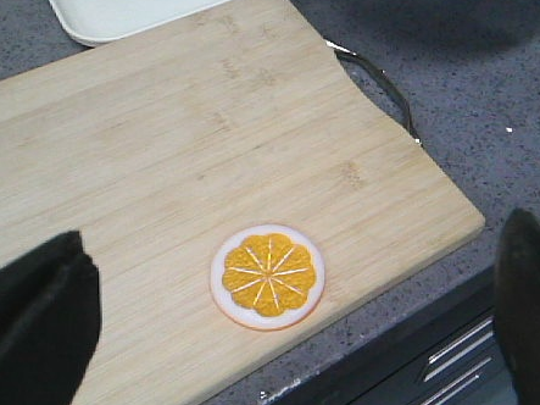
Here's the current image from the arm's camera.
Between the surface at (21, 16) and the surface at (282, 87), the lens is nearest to the surface at (282, 87).
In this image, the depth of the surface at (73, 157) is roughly 357 millimeters.
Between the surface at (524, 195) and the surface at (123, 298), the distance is 232 millimeters.
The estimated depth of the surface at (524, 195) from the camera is 348 millimeters.
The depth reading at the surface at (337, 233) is 324 millimeters.
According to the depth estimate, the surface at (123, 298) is 309 millimeters from the camera.
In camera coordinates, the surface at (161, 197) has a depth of 340 millimeters.
